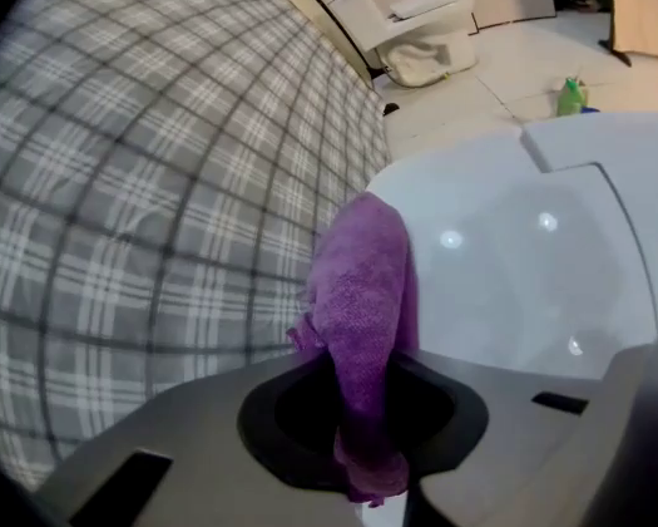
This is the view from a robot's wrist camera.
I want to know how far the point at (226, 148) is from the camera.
0.184 metres.
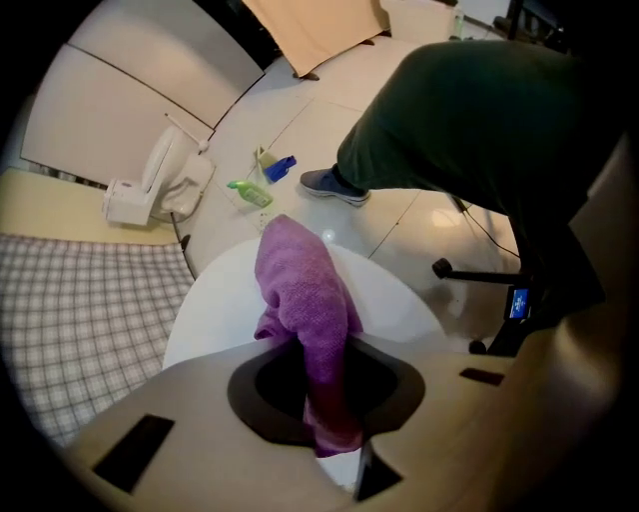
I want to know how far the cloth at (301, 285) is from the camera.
0.094 metres.
